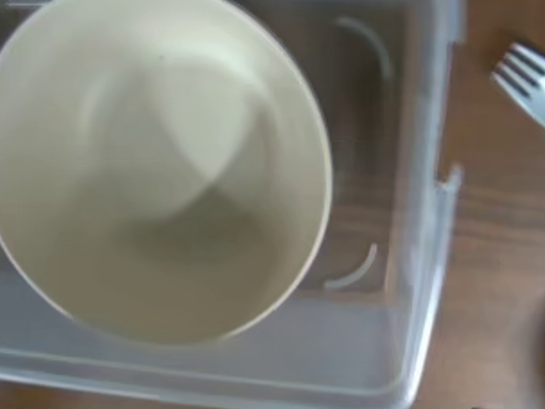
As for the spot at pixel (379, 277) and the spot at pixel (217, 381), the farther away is the spot at pixel (379, 277).
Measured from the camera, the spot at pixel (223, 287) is 298 mm away.
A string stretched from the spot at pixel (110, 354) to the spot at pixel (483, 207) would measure 207 mm.
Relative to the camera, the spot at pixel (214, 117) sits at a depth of 315 mm.
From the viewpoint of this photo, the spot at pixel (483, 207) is 310 mm away.
